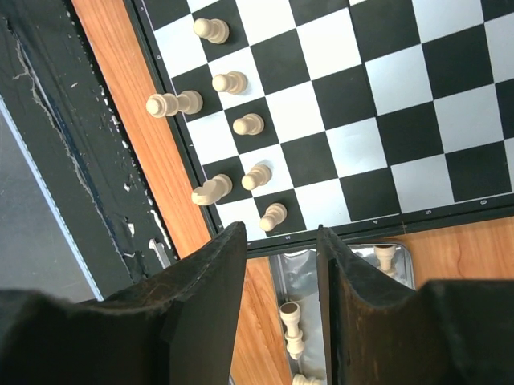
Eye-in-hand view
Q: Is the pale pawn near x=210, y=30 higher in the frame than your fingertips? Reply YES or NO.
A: YES
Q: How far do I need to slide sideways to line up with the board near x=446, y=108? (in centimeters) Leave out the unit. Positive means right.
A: +10.3
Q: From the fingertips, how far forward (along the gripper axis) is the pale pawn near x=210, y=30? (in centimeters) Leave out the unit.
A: 14.1
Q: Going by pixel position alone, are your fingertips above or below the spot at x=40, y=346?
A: above
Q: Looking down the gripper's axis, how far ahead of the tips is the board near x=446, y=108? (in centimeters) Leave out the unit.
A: 9.8
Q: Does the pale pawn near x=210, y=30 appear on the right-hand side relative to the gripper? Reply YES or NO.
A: NO
